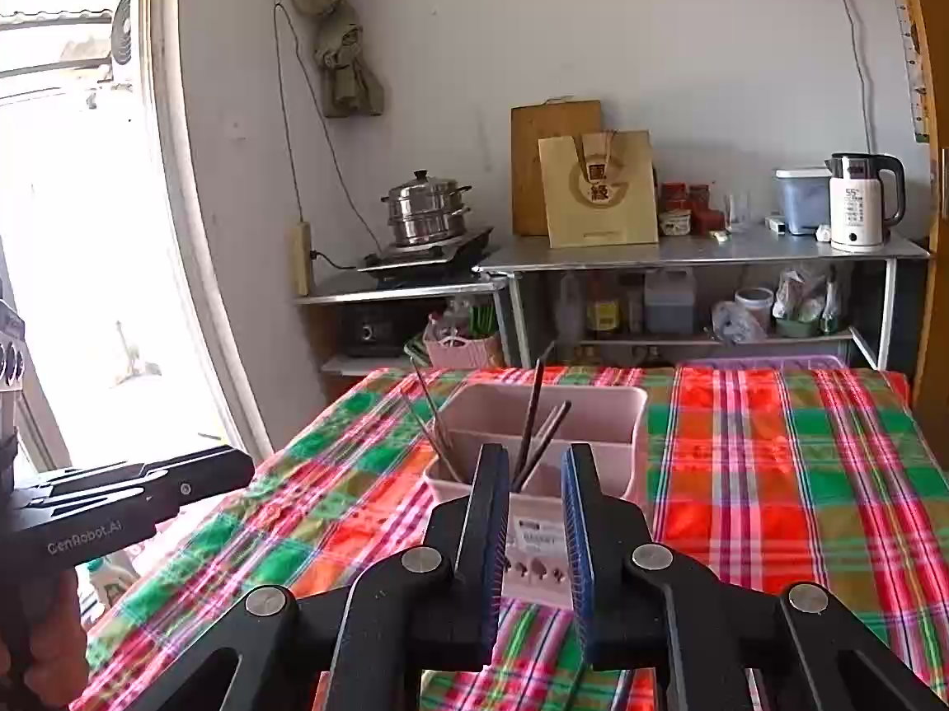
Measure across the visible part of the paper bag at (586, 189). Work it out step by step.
True size ≈ 30.3 cm
Opposite edges: (544, 193), (653, 185)
Size in pixels = sqrt((653 - 544)^2 + (193 - 185)^2) = 109 px
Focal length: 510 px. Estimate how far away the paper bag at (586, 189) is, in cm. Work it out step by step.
Distance = focal length * true size / size in pixels = 510 * 30.3 / 109 = 141.8 cm
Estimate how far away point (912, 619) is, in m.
0.236
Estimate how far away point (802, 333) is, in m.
1.410
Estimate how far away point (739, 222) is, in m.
1.429
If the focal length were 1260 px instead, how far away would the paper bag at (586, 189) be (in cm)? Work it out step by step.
Distance = focal length * true size / size in pixels = 1260 * 30.3 / 109 = 350.3 cm
